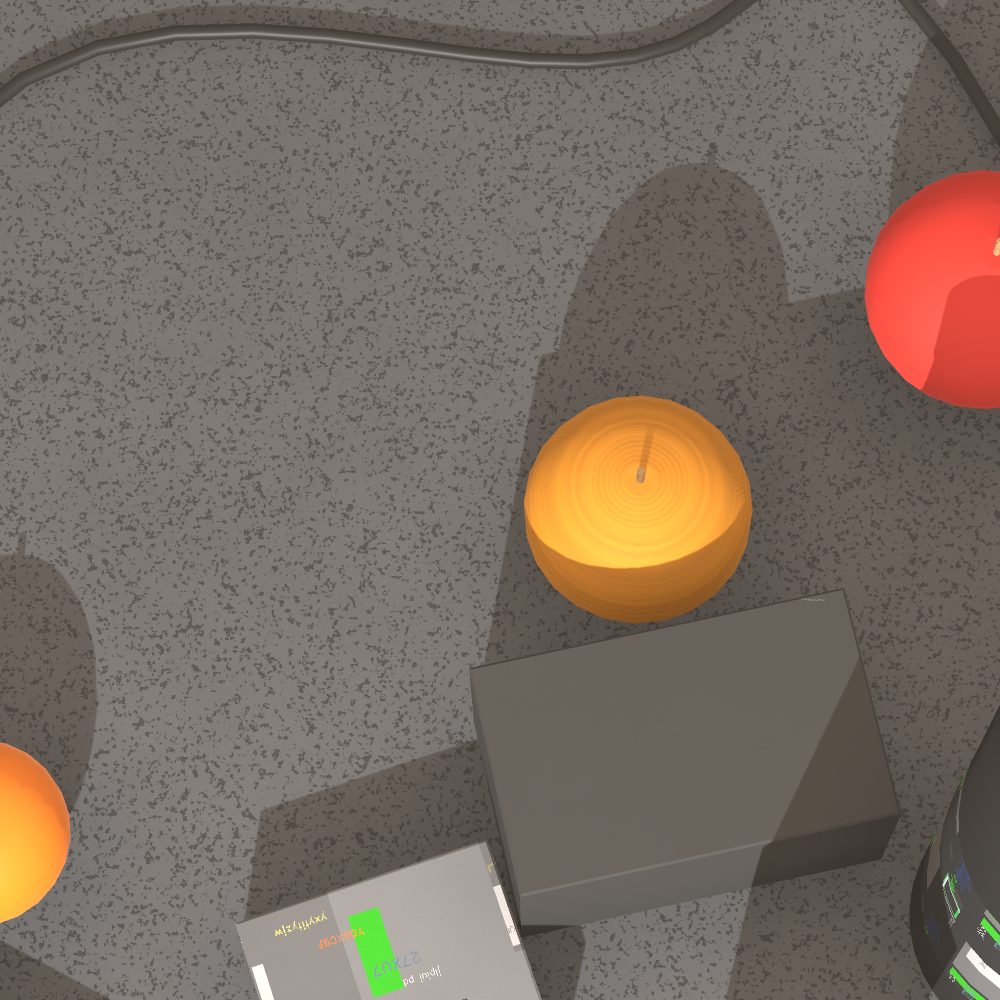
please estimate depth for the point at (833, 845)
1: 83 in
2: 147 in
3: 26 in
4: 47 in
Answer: 4
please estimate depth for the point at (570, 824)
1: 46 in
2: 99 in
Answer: 1
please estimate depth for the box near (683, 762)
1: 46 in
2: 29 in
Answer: 1
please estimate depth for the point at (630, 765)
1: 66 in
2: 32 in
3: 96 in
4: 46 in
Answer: 4
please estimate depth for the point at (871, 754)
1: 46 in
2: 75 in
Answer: 1
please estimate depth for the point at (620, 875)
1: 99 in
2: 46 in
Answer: 2
